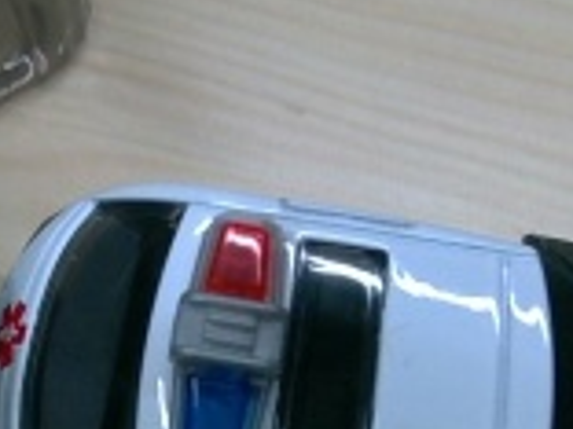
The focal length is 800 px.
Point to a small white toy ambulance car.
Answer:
[269,390]

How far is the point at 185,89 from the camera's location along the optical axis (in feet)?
0.749

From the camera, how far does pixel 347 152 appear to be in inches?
8.64

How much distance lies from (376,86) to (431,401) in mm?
164

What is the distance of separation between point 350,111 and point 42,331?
15.8 cm

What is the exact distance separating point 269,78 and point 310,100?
0.54 inches

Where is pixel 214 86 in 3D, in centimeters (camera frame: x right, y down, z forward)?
(-2.1, -3.7, 22.9)

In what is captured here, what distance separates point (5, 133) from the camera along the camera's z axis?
220 mm

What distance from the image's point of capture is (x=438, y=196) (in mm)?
213

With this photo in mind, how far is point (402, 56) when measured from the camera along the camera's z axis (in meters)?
0.235

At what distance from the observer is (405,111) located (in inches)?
8.90

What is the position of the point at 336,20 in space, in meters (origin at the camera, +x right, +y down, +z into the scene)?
(0.014, -0.057, 0.241)

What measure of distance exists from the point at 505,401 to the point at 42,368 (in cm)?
4.5

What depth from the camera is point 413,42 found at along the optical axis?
238mm

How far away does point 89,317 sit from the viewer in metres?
0.080
